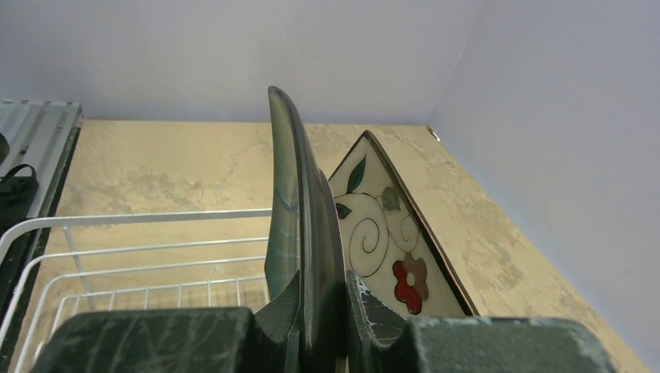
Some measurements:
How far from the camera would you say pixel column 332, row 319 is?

about 103 millimetres

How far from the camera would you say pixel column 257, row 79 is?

about 643 millimetres

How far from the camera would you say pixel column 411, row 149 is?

about 740 millimetres

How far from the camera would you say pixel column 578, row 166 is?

about 533 millimetres

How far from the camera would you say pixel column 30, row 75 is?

about 522 millimetres

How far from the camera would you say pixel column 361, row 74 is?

about 712 millimetres

